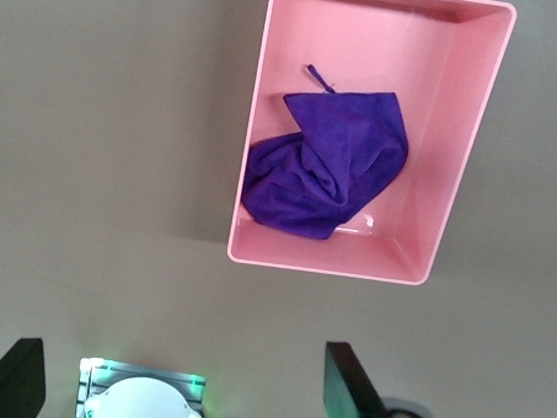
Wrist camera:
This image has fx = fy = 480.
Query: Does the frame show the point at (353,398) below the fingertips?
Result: yes
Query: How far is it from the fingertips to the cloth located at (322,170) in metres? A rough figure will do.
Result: 0.42 metres
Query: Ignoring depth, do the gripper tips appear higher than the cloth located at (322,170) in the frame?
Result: no
